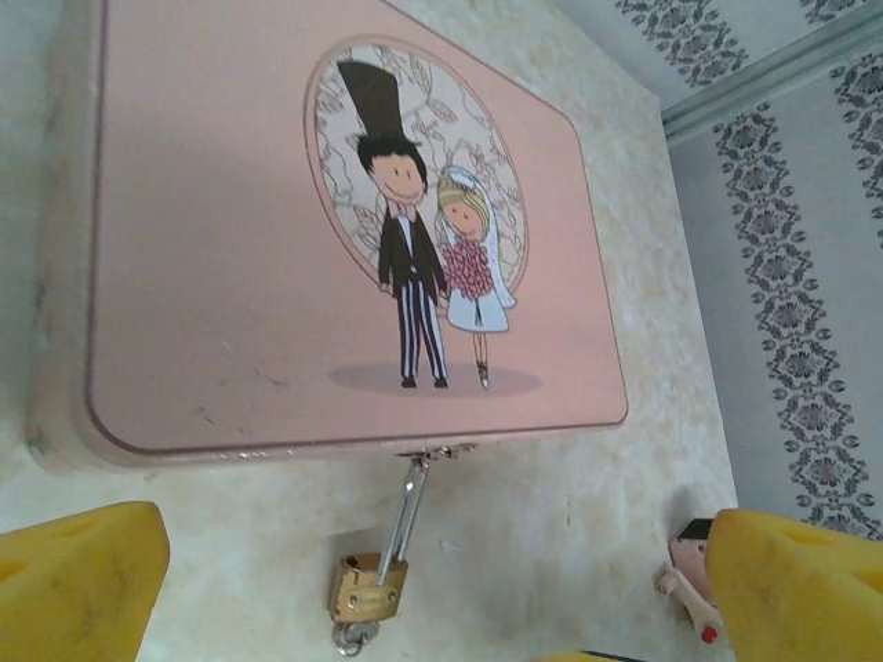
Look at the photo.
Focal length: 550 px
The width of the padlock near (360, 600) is 0.031 meters.
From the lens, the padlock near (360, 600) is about 0.226 meters away.
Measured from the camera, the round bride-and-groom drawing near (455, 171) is 0.223 meters away.
